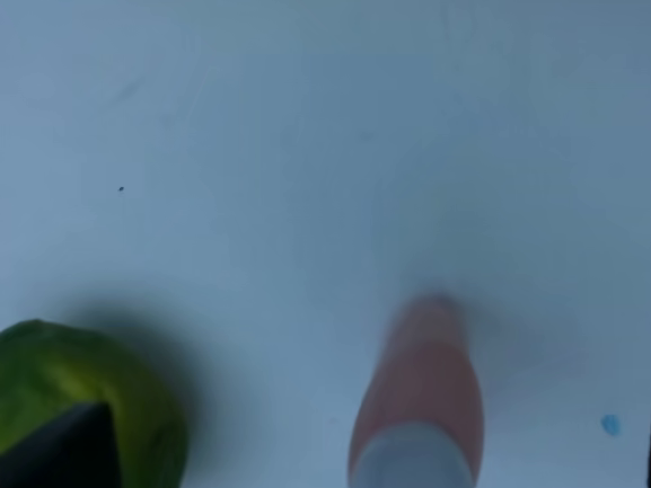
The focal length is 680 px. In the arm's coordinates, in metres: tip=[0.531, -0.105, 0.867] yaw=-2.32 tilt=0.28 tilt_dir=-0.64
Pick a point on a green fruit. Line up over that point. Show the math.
Green fruit: pixel (56, 367)
Going straight down, the gripper lands at: (381, 292)
Gap right in the picture ≈ -0.107 m
Gap up in the picture ≈ -0.017 m
Picture right, in the arm's axes = (cos(yaw), sin(yaw)) = (cos(-2.32), sin(-2.32)) = (-0.681, -0.732)
Picture up, in the arm's axes = (-sin(yaw), cos(yaw)) = (0.732, -0.681)
Move = gap right × picture right + gap up × picture up = -0.107 × (-0.681, -0.732) + (-0.017) × (0.732, -0.681) = (0.060, 0.090) m
New position = tip + move = (0.531, -0.105) + (0.060, 0.090) = (0.591, -0.015) m
Length of the move = √(0.060² + 0.090²) = 0.108 m
Already lined up (within 0.02 m)? 0.108 ≥ 0.02, so no
